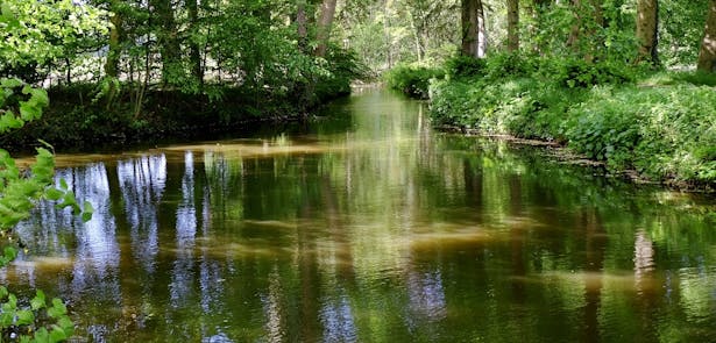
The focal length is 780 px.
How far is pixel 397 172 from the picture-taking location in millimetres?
13547

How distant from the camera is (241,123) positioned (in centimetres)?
2450

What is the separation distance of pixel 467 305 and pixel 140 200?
6.70m

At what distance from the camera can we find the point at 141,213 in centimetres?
1062

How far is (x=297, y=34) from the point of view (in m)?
25.7

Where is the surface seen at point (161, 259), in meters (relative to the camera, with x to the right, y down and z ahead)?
(-2.03, 0.92, 8.04)

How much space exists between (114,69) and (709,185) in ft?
50.2

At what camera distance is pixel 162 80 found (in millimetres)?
21375

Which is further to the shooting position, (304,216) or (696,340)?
(304,216)

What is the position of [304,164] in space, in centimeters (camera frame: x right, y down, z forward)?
(-104, -14, 1510)

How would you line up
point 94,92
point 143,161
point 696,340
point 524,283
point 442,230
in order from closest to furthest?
1. point 696,340
2. point 524,283
3. point 442,230
4. point 143,161
5. point 94,92

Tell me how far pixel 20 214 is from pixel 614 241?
691 centimetres

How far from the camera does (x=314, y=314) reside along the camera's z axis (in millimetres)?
6211

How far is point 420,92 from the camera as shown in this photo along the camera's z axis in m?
41.3

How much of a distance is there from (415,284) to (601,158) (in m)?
7.60

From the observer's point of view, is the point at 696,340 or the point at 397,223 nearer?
the point at 696,340

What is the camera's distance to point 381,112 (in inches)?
1153

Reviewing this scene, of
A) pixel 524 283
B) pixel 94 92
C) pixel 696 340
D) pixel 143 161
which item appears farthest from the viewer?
pixel 94 92

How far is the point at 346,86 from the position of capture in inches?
1686

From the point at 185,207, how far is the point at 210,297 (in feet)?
14.6

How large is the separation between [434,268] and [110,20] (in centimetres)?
1542

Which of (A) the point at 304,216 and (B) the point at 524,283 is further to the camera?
(A) the point at 304,216

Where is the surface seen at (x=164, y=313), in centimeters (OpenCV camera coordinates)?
(-158, 116, 634)
